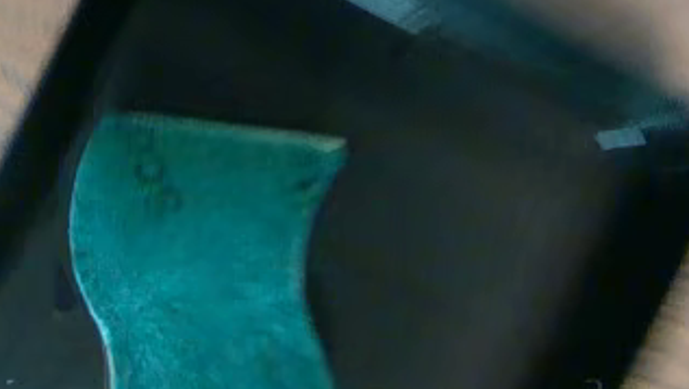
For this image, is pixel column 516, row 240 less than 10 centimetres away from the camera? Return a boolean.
false
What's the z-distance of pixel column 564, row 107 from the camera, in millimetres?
241 millimetres
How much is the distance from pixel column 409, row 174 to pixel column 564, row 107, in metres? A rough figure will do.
0.06 metres
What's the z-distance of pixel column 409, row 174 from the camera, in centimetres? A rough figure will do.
23 centimetres
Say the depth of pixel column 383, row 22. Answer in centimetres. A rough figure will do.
23 centimetres
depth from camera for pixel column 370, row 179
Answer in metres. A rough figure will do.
0.23 metres
